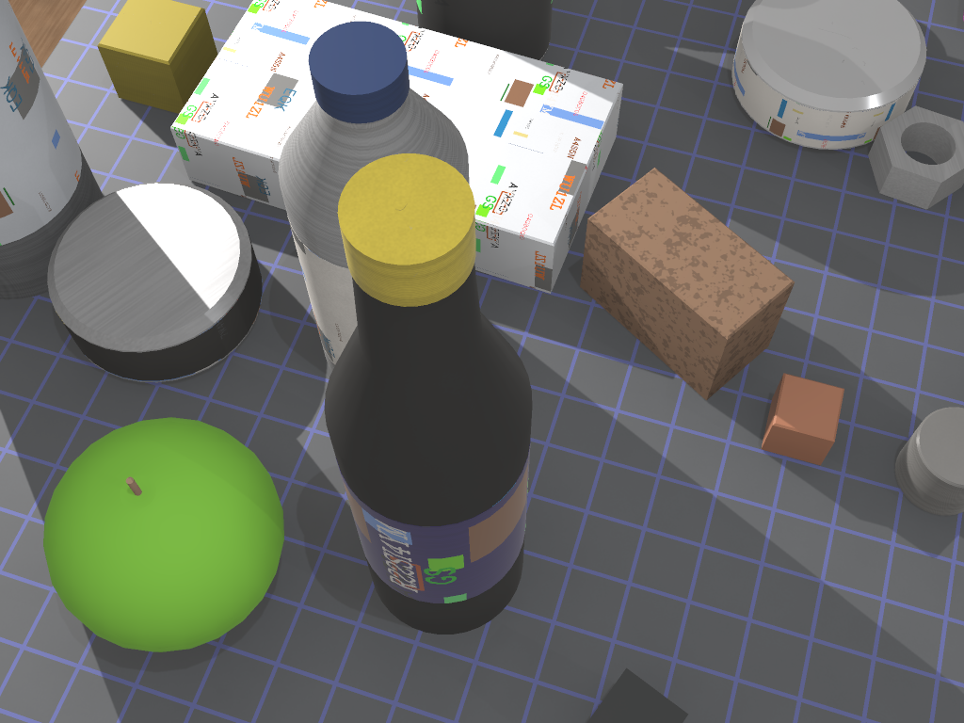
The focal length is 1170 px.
depth of the bottle at (428,403)
[inches] Return JSON.
Answer: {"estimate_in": 11.8}
depth of the box at (682,282)
[inches] Return JSON.
Answer: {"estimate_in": 17.9}
depth of the nut at (924,140)
[inches] Return JSON.
Answer: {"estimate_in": 21.4}
depth of pixel (17,37)
[inches] Return JSON.
Answer: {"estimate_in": 17.1}
depth of pixel (548,121)
[inches] Return JSON.
Answer: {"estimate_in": 20.2}
